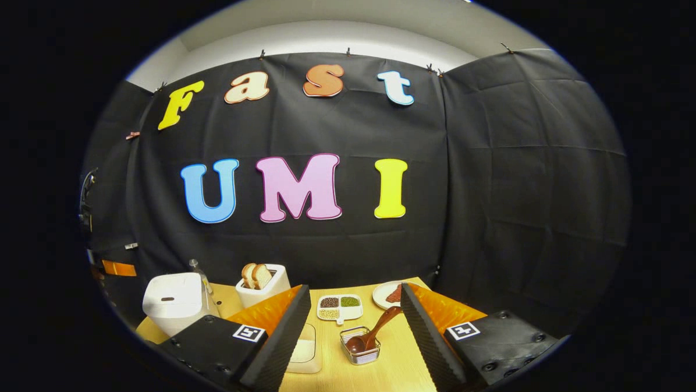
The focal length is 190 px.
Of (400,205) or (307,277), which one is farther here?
(400,205)

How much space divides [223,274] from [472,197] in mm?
1310

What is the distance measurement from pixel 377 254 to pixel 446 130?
90.7 cm

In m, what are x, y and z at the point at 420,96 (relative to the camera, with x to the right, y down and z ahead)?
(0.426, -0.684, 0.912)

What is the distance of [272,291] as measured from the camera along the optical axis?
461 millimetres

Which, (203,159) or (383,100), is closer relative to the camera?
(203,159)

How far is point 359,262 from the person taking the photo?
32.03 inches

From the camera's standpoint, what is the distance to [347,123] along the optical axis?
79.9 centimetres

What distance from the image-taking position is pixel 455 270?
812mm

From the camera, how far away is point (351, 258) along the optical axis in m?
0.806

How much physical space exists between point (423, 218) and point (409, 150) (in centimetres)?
39.7

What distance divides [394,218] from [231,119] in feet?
3.068

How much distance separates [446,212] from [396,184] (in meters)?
0.368

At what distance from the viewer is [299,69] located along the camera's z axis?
2.373 feet

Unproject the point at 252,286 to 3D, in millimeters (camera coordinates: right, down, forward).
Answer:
(-297, 306, 450)

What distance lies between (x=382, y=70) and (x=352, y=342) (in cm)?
136.6

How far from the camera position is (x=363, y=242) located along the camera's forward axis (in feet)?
2.682

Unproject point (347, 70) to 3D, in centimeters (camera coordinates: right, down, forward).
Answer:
(-1.0, -77.8, 79.2)

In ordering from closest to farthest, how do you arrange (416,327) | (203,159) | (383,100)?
1. (416,327)
2. (203,159)
3. (383,100)

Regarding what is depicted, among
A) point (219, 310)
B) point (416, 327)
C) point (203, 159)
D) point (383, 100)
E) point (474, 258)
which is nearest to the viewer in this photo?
point (416, 327)

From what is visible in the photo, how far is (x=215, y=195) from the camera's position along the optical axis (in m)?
0.661

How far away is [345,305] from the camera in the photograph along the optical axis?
1.788 feet

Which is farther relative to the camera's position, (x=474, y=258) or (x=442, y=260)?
(x=442, y=260)
